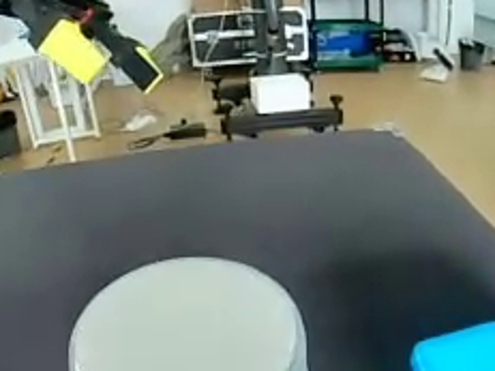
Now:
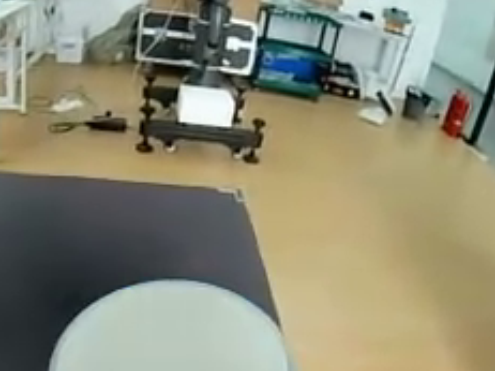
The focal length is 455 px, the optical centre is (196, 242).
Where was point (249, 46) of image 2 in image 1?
[301, 30]
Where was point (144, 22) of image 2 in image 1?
[194, 28]
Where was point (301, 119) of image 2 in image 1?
[368, 91]
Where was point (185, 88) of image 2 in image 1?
[256, 80]
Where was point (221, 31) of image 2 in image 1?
[278, 16]
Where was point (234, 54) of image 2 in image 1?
[290, 41]
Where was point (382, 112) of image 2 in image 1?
[443, 69]
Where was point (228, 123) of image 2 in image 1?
[306, 105]
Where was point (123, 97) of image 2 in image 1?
[192, 105]
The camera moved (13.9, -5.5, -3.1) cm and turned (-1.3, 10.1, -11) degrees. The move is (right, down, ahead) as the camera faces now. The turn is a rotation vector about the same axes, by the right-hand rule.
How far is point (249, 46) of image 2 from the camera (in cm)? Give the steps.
In image 1: (301, 30)
Lens distortion: too large to triangulate
Depth ≈ 325.3 cm
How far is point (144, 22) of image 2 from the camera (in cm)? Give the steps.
In image 1: (194, 28)
Lens distortion: too large to triangulate
Depth ≈ 329.1 cm
